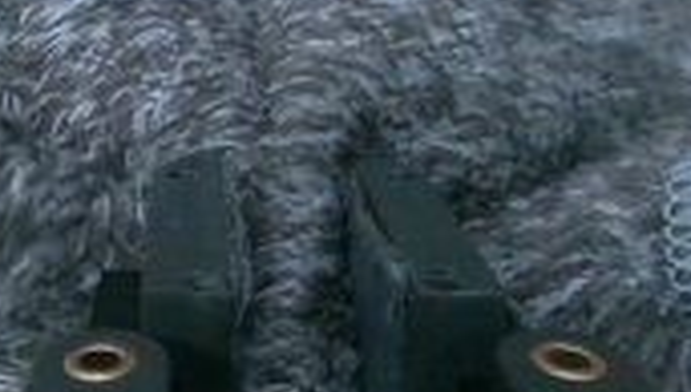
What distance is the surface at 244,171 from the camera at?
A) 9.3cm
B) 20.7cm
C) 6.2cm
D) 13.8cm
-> A) 9.3cm
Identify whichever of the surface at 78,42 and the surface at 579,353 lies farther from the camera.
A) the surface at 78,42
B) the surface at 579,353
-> A) the surface at 78,42
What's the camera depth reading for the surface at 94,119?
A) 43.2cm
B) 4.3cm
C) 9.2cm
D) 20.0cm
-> C) 9.2cm
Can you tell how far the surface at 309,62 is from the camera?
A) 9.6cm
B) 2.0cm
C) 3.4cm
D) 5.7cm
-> A) 9.6cm
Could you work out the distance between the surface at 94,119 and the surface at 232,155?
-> 1.6cm
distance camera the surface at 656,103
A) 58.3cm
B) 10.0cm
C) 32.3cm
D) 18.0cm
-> B) 10.0cm
